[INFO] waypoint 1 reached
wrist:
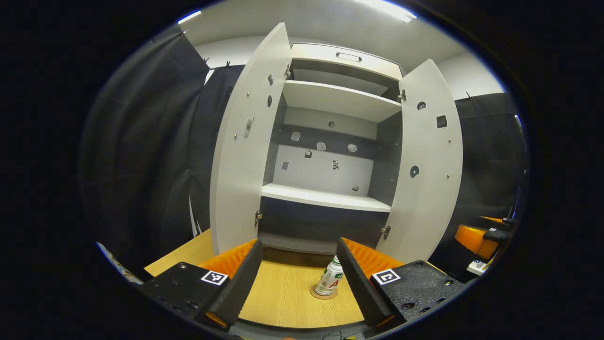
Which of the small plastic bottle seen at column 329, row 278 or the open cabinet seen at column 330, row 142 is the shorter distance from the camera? small plastic bottle
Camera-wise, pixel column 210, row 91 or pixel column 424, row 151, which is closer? pixel column 424, row 151
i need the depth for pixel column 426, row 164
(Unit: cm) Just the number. 30.6
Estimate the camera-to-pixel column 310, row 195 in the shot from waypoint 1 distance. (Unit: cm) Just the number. 50.8
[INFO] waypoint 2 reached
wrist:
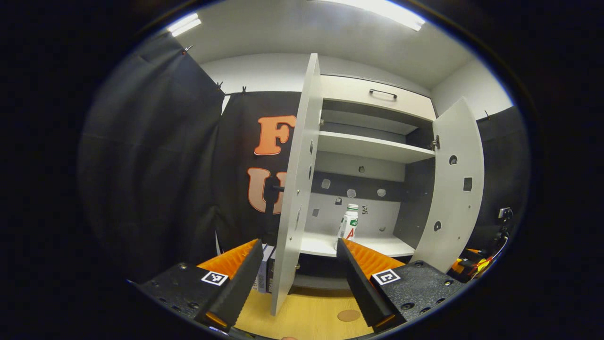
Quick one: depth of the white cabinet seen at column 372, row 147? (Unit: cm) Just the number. 51.2
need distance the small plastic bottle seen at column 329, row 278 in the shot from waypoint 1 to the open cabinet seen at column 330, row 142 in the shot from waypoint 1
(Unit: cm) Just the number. 63.0
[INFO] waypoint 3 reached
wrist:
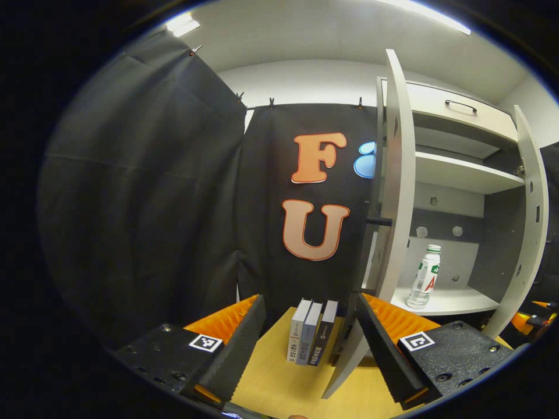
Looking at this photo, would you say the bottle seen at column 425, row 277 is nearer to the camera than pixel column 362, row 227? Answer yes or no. yes
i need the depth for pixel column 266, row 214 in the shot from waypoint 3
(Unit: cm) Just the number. 88.7
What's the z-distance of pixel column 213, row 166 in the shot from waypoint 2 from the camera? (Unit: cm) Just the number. 79.7
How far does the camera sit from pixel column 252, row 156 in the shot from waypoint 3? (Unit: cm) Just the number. 90.7
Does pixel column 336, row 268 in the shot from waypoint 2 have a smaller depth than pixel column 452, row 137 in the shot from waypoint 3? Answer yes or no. no
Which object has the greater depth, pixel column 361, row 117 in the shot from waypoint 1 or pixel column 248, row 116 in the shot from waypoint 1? pixel column 361, row 117 in the shot from waypoint 1
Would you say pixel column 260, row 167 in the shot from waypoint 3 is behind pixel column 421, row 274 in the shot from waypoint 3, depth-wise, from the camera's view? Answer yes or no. yes
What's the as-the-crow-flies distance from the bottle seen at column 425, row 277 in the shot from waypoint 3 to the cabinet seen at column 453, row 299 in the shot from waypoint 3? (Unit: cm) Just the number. 19.4
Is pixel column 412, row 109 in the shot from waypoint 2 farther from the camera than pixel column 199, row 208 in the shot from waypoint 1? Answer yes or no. no
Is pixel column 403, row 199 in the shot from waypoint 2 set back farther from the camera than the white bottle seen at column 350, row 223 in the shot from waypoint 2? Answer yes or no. yes
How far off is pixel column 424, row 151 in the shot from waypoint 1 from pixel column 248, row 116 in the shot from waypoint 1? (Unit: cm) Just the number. 46.2
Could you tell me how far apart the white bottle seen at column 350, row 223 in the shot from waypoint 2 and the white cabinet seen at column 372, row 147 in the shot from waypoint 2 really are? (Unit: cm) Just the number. 31.9
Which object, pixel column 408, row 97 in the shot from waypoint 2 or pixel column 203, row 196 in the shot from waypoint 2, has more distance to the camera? pixel column 203, row 196 in the shot from waypoint 2
